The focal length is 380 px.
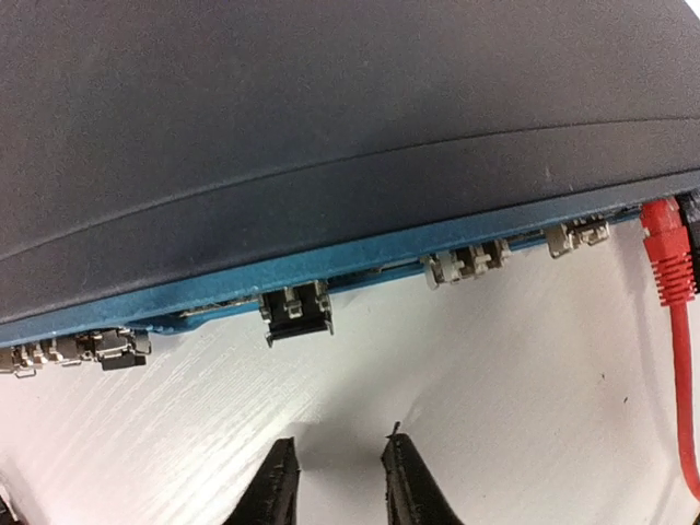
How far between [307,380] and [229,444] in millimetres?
31

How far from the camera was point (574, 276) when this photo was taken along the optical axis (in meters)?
0.11

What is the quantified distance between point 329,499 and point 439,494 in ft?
0.14

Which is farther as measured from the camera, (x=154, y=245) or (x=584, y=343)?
(x=584, y=343)

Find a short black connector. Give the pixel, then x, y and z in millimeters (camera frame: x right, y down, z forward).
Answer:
(296, 312), at (-9, 10, 72)

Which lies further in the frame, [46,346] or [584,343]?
[584,343]

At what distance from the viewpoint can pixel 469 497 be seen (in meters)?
0.09

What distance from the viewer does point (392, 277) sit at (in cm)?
10.5

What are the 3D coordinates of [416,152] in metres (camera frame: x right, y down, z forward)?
(0.014, -0.021, 0.070)

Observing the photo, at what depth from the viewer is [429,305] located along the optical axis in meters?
0.11

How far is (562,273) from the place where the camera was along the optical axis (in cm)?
10.8

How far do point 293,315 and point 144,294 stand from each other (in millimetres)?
29

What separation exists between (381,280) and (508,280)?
0.04 metres

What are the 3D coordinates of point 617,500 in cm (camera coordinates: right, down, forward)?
(9.8, 8.4, 9.0)

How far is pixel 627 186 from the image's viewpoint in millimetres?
69

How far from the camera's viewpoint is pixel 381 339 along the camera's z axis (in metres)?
0.10

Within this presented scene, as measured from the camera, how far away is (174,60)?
0.253 ft

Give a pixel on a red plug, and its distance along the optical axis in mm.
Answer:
(667, 246), 78 mm

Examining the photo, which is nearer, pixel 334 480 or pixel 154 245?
pixel 154 245
